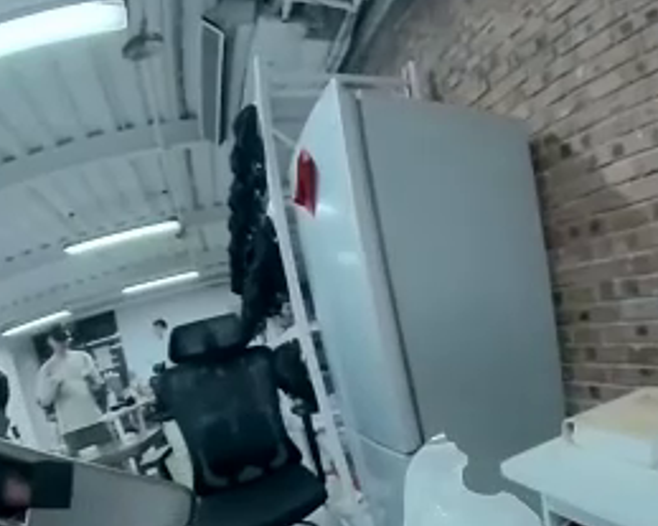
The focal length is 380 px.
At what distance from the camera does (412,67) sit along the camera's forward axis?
5.370ft

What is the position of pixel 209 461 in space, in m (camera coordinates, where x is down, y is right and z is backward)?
(0.789, -0.560, -1.581)

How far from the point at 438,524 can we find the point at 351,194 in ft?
2.643

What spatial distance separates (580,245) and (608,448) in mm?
732

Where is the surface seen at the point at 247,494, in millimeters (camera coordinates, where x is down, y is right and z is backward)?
(885, -389, -1443)

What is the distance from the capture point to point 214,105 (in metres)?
2.766

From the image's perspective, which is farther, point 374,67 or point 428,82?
point 374,67

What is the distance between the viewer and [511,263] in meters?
0.954

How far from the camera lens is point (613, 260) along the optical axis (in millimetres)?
839

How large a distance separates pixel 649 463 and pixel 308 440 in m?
1.356

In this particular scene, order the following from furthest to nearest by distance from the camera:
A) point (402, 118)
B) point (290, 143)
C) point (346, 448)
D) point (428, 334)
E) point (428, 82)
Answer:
point (428, 82)
point (290, 143)
point (346, 448)
point (402, 118)
point (428, 334)

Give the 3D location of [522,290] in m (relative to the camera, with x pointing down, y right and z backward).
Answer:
(0.049, 0.495, -0.946)

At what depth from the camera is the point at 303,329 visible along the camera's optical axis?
4.321ft

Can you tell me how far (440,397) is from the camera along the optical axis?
825 mm

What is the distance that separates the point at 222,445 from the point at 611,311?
5.211 feet

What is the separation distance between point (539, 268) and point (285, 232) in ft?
2.663

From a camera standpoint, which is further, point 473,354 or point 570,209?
point 570,209

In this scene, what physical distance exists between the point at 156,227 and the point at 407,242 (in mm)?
3997

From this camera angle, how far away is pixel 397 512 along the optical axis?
900 mm

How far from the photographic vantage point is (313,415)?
1480 millimetres

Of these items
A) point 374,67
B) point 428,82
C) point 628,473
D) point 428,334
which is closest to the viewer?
point 628,473

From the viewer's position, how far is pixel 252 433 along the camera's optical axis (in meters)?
1.651

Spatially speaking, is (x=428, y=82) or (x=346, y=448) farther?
(x=428, y=82)
